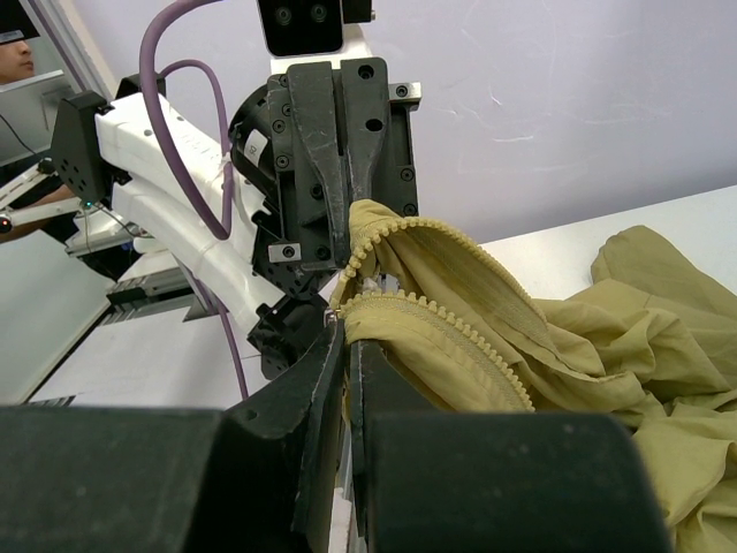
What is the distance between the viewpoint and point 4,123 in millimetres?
751

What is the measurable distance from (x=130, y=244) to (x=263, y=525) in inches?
55.70

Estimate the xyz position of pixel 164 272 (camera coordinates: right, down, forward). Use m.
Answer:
(-0.446, -0.024, 0.979)

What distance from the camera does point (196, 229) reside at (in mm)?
439

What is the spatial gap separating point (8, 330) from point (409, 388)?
9.132 ft

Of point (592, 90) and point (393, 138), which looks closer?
point (393, 138)

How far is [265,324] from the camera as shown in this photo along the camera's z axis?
44.4 centimetres

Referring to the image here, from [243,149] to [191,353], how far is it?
511 mm

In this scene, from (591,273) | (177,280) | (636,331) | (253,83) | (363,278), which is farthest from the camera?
(177,280)

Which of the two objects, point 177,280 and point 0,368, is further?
point 0,368

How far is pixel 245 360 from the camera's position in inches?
26.30

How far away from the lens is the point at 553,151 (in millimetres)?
679

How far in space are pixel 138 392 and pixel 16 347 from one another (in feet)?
6.872

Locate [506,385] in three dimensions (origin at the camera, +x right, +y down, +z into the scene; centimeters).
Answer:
(4.3, 3.2, 14.3)

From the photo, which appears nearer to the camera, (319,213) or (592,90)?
(319,213)

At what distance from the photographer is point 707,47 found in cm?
59.0

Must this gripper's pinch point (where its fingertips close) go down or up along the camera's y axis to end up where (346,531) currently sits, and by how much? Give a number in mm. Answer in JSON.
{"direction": "down", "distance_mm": 204}

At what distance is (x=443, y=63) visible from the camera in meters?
0.622

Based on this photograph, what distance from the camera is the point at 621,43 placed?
0.593m

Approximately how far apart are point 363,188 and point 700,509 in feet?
0.529

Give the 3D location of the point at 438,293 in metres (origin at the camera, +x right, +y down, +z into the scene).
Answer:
(0.026, 0.004, 0.168)

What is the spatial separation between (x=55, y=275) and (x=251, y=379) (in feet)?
8.171

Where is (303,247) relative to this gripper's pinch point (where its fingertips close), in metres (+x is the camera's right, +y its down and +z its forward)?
(-0.026, -0.035, 0.075)

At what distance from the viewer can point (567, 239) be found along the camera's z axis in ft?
2.202

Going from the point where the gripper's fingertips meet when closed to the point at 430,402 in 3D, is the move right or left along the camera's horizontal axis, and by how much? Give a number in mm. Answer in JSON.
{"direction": "right", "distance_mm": 18}

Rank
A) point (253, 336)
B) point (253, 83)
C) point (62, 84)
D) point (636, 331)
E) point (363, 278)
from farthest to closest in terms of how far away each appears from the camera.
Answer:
point (62, 84)
point (253, 83)
point (253, 336)
point (636, 331)
point (363, 278)

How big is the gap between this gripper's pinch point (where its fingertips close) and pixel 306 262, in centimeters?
8.3
